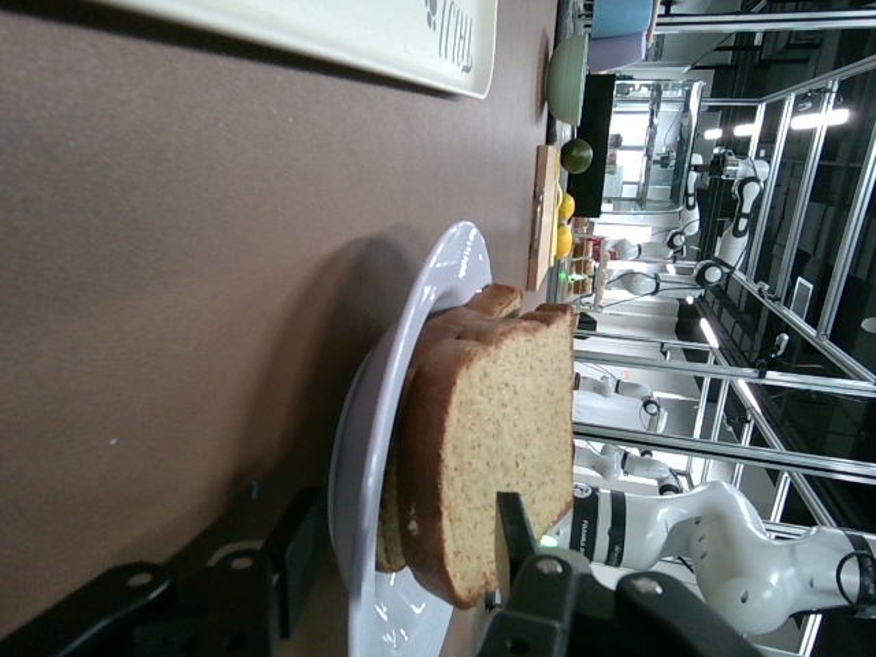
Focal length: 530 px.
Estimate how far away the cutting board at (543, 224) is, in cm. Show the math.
Real size ≈ 24.0 cm
Edge pixels: (539, 286), (549, 147)
Size in pixels = √((549 - 539)² + (286 - 147)²) = 139 px
Distance = focal length × real size / size in pixels = 530 × 24.0 / 139 = 91.5 cm
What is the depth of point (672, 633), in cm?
9.4
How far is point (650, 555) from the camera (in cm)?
77.3
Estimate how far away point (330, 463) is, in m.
0.196
